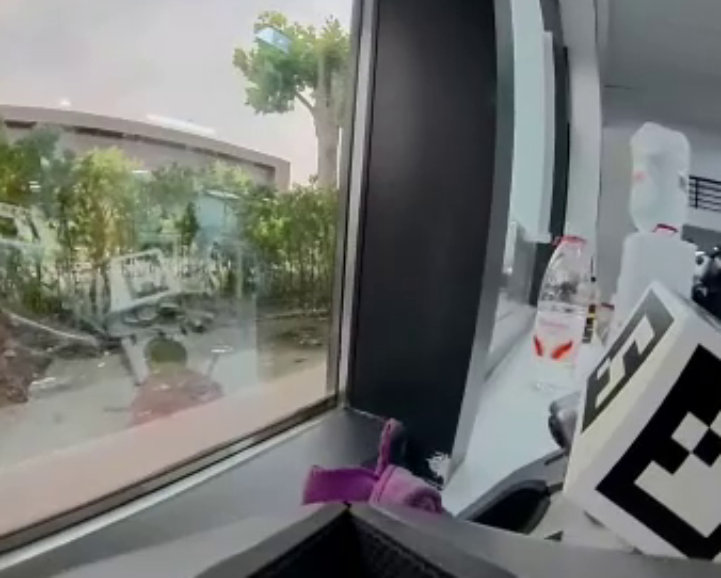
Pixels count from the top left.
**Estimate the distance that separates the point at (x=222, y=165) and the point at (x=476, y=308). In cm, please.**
21.2

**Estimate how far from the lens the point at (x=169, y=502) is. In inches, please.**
5.9

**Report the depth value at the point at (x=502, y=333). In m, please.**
0.786

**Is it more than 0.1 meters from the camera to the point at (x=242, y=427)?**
Yes.

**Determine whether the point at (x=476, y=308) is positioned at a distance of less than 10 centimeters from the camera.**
No.

